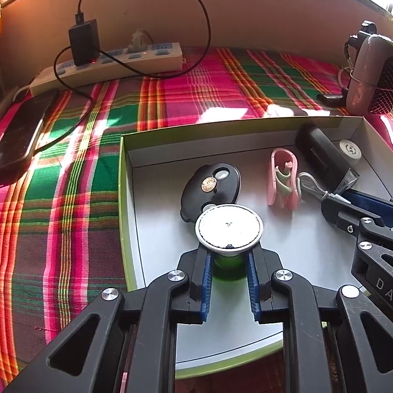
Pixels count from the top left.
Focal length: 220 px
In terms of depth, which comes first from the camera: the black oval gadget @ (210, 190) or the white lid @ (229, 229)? the white lid
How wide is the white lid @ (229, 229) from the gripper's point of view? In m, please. about 0.033 m
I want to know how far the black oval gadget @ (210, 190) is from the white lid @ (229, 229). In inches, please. about 1.5 in
